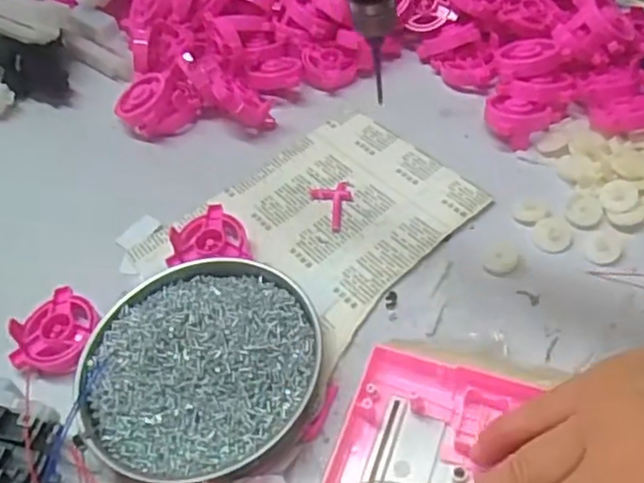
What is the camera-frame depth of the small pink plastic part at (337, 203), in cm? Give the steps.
Edges: (338, 182), (338, 232)
Physical size across the view ≈ 3.5 cm
Size in the image = 232 - 182 = 50 px
Focal length ≈ 660 px
Distance = focal length * physical size / size in the image = 660 * 3.5 / 50 = 46.2 cm
